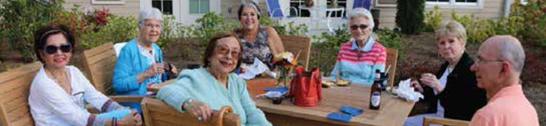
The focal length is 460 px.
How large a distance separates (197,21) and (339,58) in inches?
176

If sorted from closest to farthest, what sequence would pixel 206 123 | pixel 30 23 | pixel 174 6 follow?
1. pixel 206 123
2. pixel 30 23
3. pixel 174 6

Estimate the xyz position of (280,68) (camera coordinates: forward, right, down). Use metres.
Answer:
(2.78, 0.04, 0.04)

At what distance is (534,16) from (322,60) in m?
4.51

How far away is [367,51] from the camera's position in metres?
3.30

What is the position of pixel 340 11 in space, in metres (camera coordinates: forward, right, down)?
(10.12, 1.49, -1.14)

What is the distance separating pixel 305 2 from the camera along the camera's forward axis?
969 cm

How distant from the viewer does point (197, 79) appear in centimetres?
208

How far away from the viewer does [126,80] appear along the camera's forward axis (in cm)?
308

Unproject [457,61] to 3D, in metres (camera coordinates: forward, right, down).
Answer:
(2.81, 1.13, -0.01)

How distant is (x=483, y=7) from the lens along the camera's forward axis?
10.5m

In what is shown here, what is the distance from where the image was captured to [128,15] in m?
8.92

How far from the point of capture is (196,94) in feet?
6.63

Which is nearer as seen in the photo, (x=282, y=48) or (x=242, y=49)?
(x=242, y=49)

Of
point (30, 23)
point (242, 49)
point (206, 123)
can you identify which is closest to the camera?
point (206, 123)

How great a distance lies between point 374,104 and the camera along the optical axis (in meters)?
2.40

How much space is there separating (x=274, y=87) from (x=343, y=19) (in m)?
7.01

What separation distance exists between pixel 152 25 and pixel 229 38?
3.73 ft

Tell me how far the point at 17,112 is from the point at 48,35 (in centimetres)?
40

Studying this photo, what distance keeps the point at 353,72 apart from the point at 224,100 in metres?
1.45

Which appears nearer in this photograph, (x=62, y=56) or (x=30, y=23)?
(x=62, y=56)

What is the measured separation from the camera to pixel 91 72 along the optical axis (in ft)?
10.2

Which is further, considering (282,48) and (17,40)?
(17,40)
